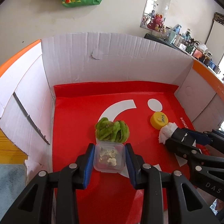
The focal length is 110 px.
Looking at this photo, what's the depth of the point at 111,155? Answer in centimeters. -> 10.6
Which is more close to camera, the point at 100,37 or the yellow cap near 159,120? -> point at 100,37
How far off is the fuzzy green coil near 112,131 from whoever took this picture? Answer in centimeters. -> 11.5
